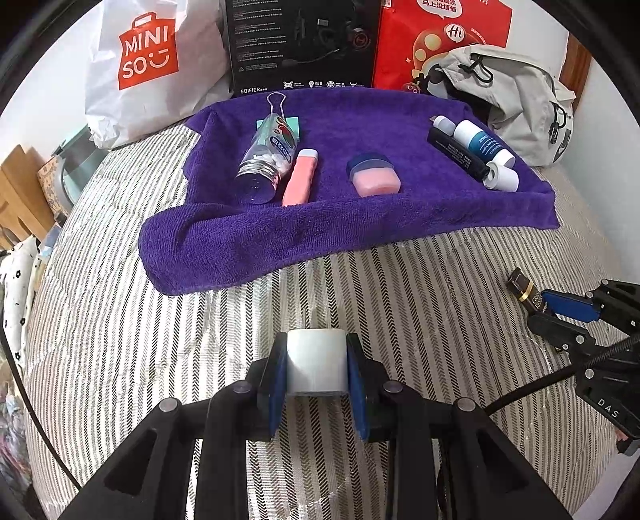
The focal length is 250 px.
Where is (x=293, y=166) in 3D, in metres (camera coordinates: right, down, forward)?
(-0.019, -0.092, 0.188)

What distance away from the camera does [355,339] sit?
110 mm

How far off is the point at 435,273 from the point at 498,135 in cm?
30.9

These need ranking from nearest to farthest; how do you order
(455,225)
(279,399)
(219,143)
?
(279,399) < (455,225) < (219,143)

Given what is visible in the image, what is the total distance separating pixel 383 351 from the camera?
4.96 inches

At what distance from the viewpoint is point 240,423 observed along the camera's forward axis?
65mm

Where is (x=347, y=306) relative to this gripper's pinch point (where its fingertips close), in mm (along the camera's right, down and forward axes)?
(18, -18, 8)

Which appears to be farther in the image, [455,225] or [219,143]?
[219,143]

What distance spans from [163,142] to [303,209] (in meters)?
0.273

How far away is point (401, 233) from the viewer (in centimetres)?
15.1

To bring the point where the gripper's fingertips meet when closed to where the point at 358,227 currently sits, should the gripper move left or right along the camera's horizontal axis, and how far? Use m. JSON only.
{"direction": "right", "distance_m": 0.024}

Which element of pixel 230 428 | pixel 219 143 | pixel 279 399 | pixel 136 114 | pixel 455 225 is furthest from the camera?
pixel 136 114

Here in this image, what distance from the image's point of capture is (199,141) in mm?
169

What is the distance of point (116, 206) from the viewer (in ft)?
0.620

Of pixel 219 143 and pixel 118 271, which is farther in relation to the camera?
pixel 219 143

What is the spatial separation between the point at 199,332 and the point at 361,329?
0.307ft

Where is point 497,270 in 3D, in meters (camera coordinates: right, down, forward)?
(0.139, -0.006, 0.152)

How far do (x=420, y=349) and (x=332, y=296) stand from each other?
59 mm

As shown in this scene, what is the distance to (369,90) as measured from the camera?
0.235 m

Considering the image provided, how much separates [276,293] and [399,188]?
0.425ft

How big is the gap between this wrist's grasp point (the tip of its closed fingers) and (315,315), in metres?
0.014

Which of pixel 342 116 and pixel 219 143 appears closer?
pixel 219 143

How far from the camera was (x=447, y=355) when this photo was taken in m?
0.123

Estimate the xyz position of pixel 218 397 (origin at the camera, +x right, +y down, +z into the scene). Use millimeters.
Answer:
(-33, 41, 72)

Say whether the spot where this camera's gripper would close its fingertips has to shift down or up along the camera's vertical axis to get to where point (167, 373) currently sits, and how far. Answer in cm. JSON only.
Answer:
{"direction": "down", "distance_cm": 2.1}

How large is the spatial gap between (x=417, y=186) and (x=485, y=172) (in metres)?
0.086

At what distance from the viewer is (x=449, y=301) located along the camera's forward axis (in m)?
0.140
